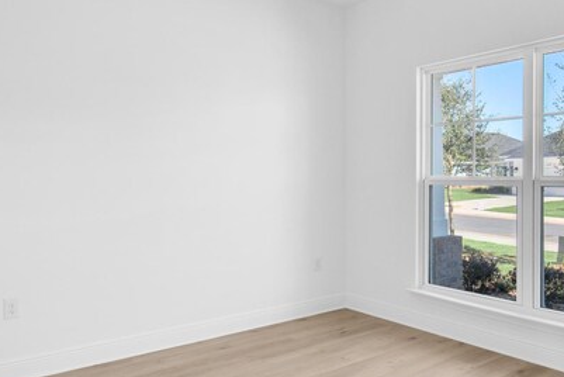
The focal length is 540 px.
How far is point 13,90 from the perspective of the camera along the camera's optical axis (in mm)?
3350

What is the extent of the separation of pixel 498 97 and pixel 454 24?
25.8 inches

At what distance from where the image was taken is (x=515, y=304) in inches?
146

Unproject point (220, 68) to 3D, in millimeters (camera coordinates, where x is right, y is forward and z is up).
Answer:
(-481, 4189, 945)

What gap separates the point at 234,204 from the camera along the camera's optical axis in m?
4.31

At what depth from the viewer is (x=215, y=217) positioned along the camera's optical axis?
4.21 m

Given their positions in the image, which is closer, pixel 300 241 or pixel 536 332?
pixel 536 332

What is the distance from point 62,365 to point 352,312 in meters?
2.39

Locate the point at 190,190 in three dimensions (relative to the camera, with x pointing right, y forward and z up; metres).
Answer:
(-0.68, 4.07, -0.01)

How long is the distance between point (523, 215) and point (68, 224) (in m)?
3.03

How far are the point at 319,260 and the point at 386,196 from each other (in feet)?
2.78

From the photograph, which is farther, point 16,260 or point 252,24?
point 252,24

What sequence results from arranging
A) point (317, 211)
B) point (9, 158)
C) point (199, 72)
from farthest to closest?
point (317, 211)
point (199, 72)
point (9, 158)

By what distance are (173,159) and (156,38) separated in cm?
88

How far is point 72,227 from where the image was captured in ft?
11.8

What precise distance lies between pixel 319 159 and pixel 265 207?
2.38 ft

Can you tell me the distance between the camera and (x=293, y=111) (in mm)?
4656

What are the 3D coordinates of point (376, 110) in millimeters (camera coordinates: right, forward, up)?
(838, 4675, 693)

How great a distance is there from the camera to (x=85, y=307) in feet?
12.0

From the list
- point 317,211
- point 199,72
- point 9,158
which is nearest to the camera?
point 9,158

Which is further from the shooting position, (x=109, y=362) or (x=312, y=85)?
(x=312, y=85)

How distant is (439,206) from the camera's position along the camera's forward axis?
14.0 ft

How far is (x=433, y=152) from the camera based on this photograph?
170 inches
